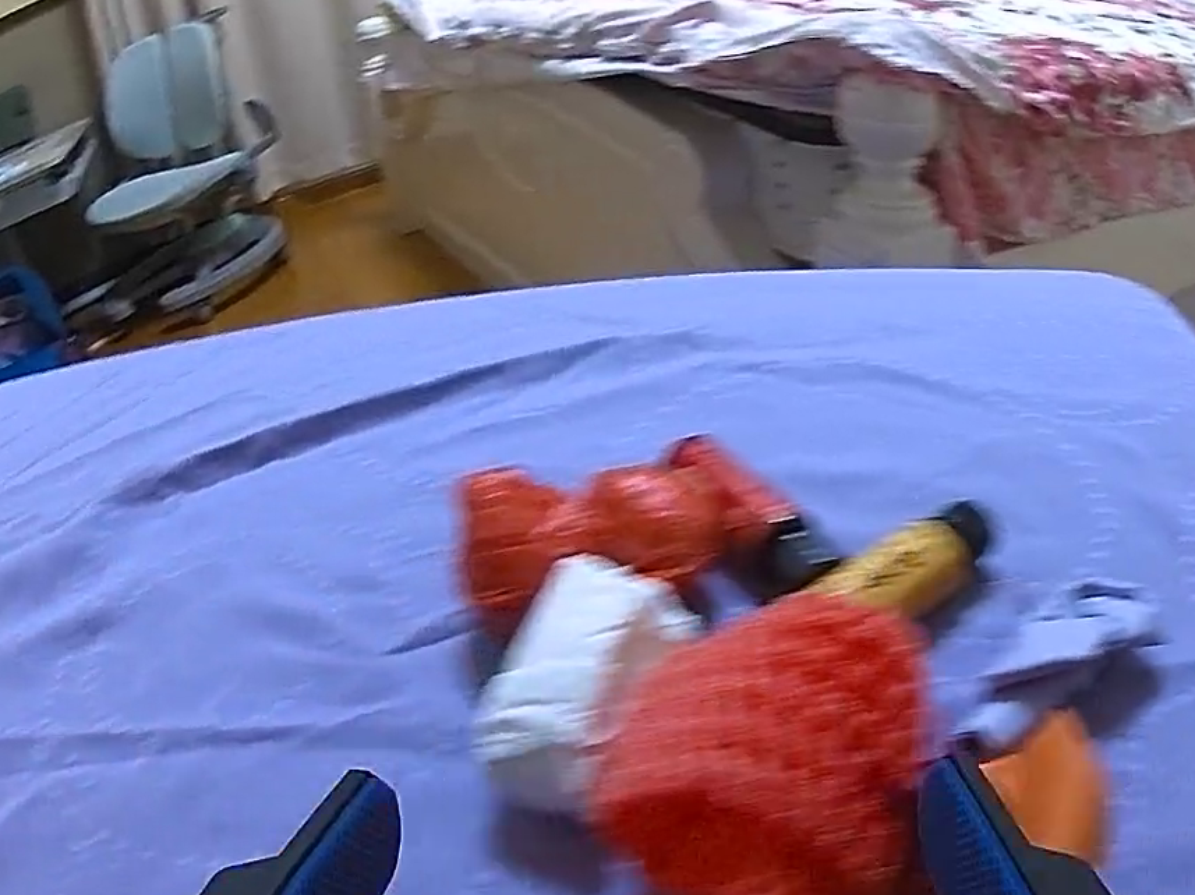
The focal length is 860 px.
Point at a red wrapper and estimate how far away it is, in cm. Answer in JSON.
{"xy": [618, 515], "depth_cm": 23.9}
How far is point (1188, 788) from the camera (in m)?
0.18
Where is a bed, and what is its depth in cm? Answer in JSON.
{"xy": [925, 82], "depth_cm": 60.6}
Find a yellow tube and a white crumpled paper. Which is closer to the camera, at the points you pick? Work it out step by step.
Yellow tube: pixel (904, 563), depth ~ 22.5 cm
White crumpled paper: pixel (569, 689), depth ~ 18.7 cm
Compare the depths: 18.7 < 22.5
Closer to the camera: white crumpled paper
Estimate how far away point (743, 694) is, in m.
0.16
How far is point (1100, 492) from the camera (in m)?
0.27
